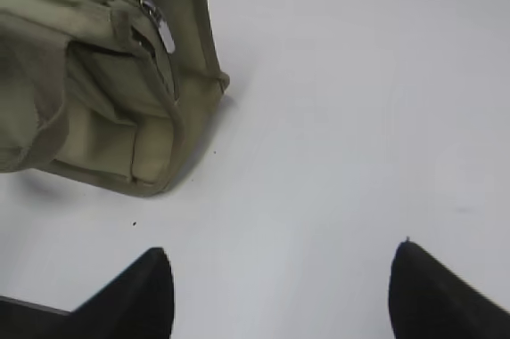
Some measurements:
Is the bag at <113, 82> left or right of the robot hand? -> left
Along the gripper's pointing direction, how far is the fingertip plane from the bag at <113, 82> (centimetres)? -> 21.5
